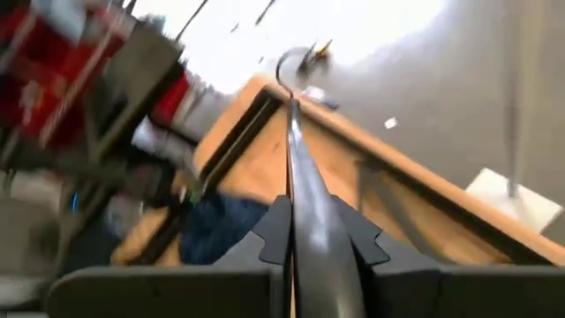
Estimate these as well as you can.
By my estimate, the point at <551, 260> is 0.316 m from the camera.
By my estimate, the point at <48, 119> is 1.918 m from the camera.
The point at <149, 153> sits 0.969 m from the camera.
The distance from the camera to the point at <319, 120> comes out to 0.617 m.
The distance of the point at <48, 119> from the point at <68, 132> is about 0.190 m.
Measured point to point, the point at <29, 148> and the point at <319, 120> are 0.561 m apart.
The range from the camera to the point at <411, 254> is 0.063 m.
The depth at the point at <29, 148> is 0.530 m.
